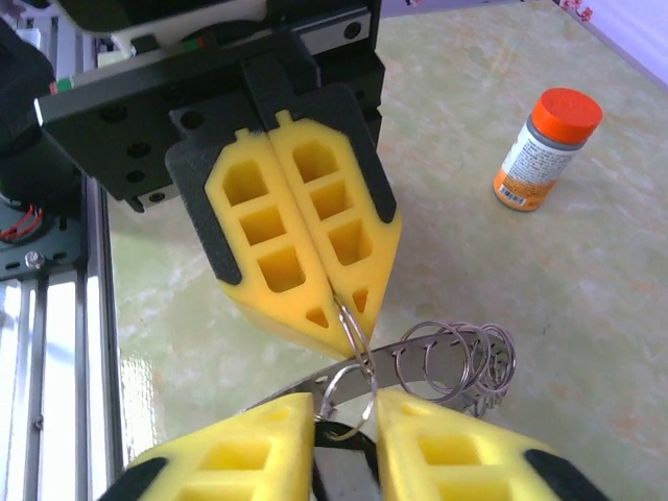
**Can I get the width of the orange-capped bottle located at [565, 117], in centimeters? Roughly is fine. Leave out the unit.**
5

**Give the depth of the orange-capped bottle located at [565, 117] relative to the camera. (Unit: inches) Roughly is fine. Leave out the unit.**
13

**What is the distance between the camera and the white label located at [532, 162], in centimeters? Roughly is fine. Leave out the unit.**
36

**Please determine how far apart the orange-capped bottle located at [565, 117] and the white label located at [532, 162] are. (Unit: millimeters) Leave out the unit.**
46

